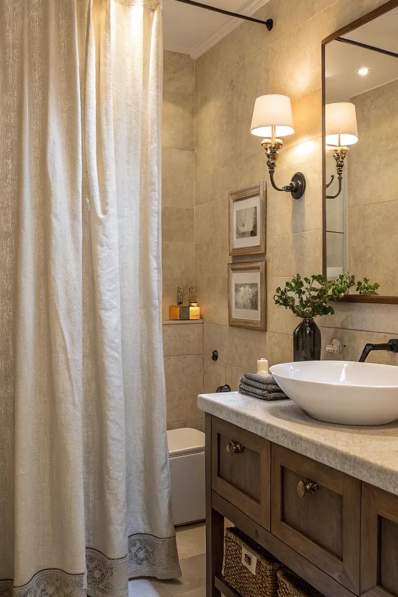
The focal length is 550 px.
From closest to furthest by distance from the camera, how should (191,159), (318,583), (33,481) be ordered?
(318,583), (33,481), (191,159)

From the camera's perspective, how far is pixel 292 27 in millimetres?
2510

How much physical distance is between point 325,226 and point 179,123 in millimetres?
1536

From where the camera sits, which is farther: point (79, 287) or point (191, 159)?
point (191, 159)

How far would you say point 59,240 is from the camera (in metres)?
2.05

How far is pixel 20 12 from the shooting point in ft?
6.65

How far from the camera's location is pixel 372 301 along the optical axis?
6.73 ft

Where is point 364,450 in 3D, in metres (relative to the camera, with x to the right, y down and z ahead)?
(0.41, 0.37, 1.32)

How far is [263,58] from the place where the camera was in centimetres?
274

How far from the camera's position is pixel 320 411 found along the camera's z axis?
1562mm

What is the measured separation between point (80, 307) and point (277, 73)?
150 cm

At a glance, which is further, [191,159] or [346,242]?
[191,159]

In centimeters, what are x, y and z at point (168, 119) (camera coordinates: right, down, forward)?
(-19, -112, 340)

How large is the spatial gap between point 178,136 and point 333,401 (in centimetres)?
239

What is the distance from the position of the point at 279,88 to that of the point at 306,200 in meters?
0.60

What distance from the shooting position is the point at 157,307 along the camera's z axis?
227 cm

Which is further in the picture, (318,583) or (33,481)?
(33,481)

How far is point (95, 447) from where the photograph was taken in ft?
7.13

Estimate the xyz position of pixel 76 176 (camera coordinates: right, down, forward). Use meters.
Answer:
(-0.46, -0.46, 2.08)

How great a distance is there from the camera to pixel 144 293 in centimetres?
228

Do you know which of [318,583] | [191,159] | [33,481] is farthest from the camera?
[191,159]

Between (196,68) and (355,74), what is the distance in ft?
5.23

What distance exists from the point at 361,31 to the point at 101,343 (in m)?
1.56
